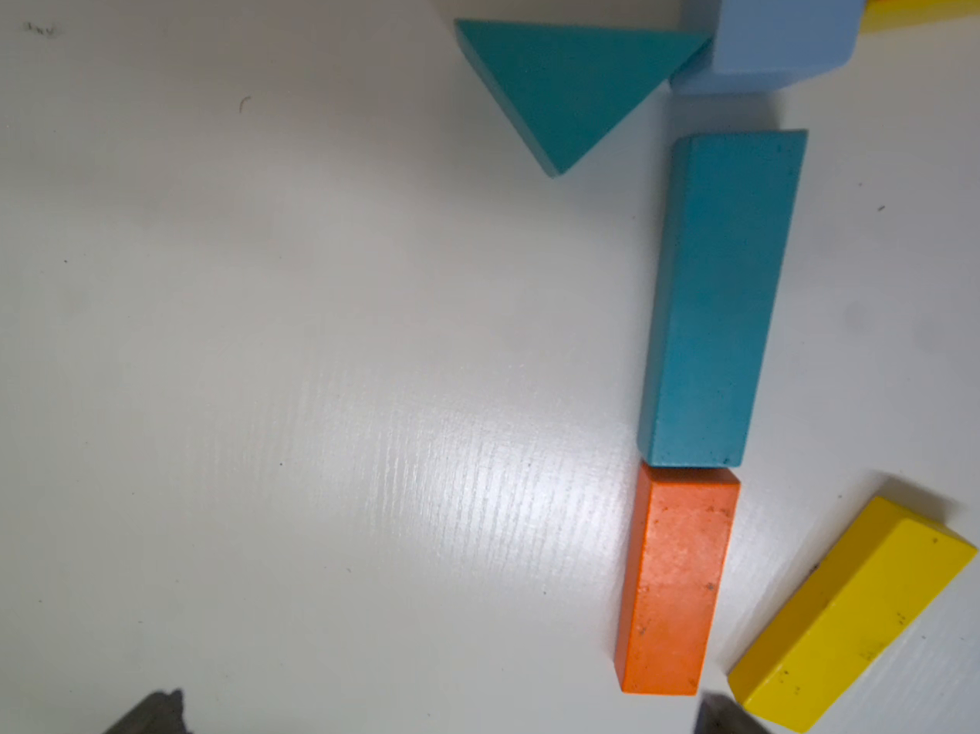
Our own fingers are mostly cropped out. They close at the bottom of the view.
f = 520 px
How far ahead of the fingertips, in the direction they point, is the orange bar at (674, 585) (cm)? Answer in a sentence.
The along-axis distance from the fingertips to the orange bar at (674, 585) works out to 7.9 cm.
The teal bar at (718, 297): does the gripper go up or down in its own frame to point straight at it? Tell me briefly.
Go up.
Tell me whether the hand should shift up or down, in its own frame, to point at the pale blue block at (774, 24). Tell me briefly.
The gripper should go up.
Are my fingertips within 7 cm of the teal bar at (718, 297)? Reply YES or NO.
NO.
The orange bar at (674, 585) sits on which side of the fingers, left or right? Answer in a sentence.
For alignment with the orange bar at (674, 585), the direction of travel is right.
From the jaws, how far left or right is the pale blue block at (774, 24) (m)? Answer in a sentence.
The TCP must translate sideways to align with the pale blue block at (774, 24), by 0.072 m right.
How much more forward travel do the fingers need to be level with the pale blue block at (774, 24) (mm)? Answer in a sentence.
Measured along the approach axis, the fingertips are short of the pale blue block at (774, 24) by 74 mm.
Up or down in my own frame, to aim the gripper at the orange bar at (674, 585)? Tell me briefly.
It's down.
